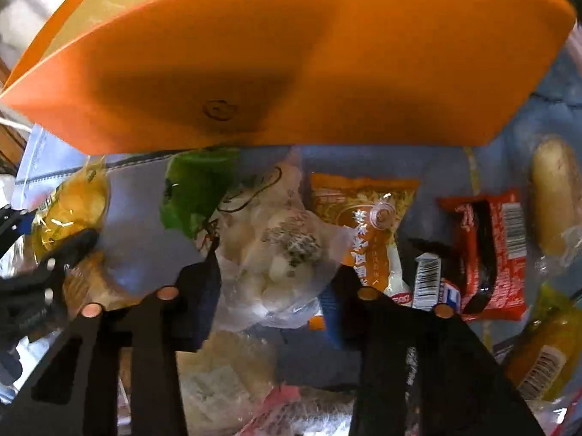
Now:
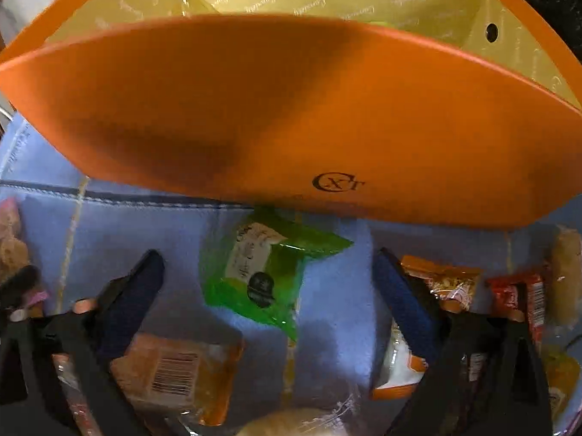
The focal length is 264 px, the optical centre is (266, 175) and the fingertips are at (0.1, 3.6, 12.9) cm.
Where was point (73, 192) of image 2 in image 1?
[79, 170]
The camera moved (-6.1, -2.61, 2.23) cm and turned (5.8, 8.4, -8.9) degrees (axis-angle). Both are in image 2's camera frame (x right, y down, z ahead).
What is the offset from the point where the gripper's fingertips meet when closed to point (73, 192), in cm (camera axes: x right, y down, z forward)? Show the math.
Match in image 1: (79, 170)
Lens distortion: too large to triangulate
Depth ≈ 15.0 cm
Right of the camera ≈ -13.7 cm
Down from the camera ≈ 1.2 cm
From the fingertips = (right, down, depth) - fingertips = (-13.7, 1.2, 15.0) - (0.1, 3.6, 12.9) = (-13.8, -2.4, 2.1) cm
Would closing now pinch that exact spot? no
